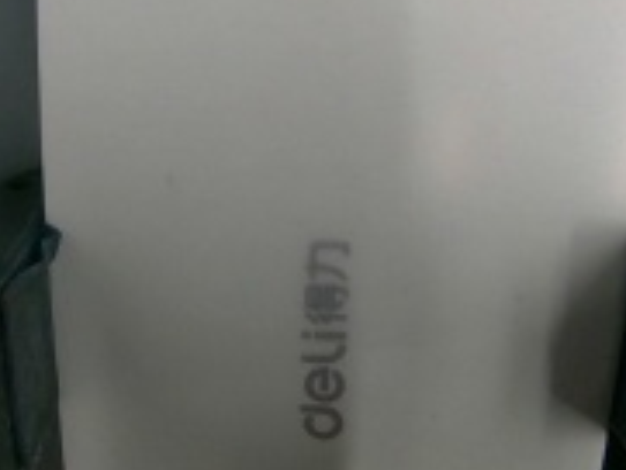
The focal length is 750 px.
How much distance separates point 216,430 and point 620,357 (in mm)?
48

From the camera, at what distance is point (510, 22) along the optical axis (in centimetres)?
8.0

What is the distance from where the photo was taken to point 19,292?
0.241 ft

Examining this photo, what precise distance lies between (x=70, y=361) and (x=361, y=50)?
4.9cm

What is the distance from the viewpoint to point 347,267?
85mm

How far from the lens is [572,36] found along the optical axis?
0.266 ft

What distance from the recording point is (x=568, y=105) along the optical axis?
0.08 meters

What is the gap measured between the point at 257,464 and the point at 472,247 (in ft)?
0.12

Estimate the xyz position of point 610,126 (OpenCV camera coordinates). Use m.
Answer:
(0.032, -0.012, 0.083)

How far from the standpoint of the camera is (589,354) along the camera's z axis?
3.52 inches

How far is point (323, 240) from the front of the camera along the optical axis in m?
0.08

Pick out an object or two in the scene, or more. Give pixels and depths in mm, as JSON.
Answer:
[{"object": "white eraser", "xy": [354, 157], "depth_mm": 82}]

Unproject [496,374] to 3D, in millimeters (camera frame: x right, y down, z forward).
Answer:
(21, 16, 89)

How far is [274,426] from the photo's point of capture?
0.09 metres
